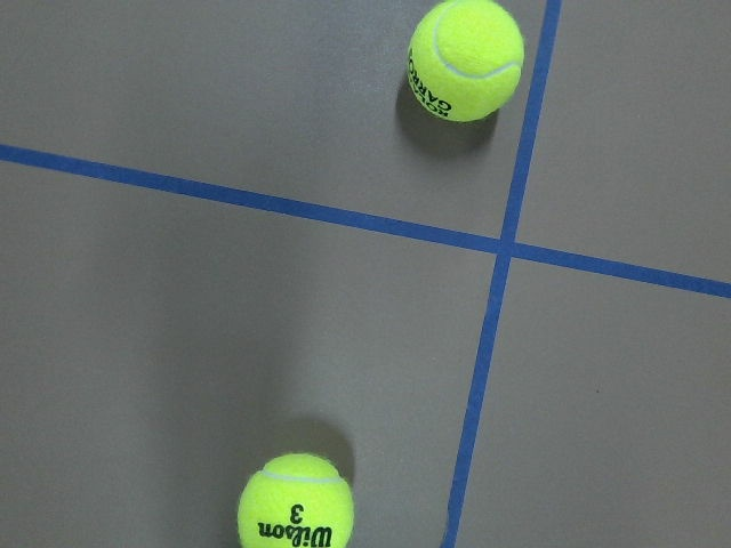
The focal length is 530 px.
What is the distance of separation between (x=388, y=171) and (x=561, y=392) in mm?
190

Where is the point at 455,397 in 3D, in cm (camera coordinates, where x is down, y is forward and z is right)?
(8.5, 35.6, 6.0)

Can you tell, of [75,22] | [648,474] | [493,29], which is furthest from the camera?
[648,474]

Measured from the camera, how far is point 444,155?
0.351 meters

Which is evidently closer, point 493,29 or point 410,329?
point 493,29

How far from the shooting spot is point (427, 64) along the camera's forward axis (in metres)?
0.298

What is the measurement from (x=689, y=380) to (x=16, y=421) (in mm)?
452

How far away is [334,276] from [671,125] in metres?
0.250

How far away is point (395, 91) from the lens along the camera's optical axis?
0.348 m

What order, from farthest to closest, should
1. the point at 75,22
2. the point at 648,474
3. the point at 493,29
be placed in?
the point at 648,474 > the point at 75,22 > the point at 493,29

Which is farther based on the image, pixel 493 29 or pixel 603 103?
pixel 603 103

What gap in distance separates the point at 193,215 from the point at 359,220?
108mm

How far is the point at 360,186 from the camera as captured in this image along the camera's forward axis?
0.349 m

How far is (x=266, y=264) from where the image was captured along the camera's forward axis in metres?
0.347

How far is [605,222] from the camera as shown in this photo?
14.03 inches

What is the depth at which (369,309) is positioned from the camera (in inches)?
13.84

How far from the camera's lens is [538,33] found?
35.0cm

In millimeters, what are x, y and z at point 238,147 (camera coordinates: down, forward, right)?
(-81, 344, -83)

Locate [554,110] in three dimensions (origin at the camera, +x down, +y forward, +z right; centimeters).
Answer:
(-10.8, 35.2, 12.6)

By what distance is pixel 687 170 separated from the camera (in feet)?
1.174

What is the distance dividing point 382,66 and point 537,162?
0.121m

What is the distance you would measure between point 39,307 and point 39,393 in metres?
0.056
